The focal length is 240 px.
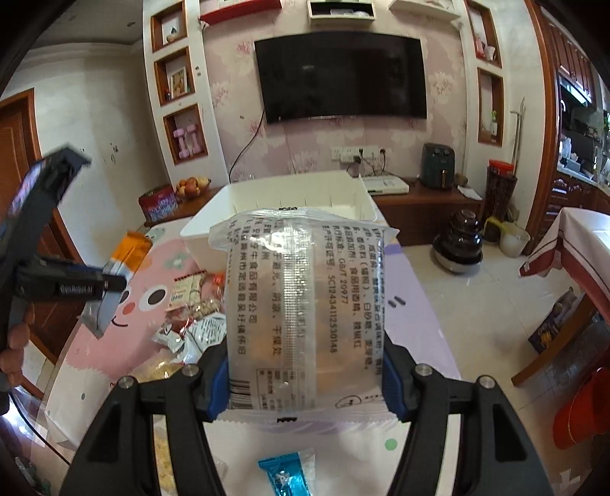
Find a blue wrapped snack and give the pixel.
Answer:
(286, 473)

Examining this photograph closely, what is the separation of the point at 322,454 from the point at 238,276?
0.19 meters

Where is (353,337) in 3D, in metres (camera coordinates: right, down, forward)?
(0.019, 0.029, 0.087)

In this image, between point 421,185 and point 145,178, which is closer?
point 421,185

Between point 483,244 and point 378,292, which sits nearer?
point 378,292

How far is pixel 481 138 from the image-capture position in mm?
1205

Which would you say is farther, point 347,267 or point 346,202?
point 346,202

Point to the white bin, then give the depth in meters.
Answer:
(198,225), 0.403 meters

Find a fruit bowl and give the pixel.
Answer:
[193, 187]

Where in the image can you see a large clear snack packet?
(301, 305)

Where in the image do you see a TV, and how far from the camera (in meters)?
(339,76), 1.101 meters

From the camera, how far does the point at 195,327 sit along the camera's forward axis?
219 mm

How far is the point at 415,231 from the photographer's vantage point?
1.40 metres

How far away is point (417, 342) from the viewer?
0.24 m

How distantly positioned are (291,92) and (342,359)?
155.2 centimetres

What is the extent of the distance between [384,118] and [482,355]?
1526 mm

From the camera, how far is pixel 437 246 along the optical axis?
1290 millimetres

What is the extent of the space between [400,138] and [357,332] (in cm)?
170.5

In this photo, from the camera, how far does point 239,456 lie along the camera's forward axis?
161 mm

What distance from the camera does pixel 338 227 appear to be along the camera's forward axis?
3.90 inches

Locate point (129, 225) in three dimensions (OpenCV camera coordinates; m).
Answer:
(-2.011, -0.428, 2.084)

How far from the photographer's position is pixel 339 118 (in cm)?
132.5
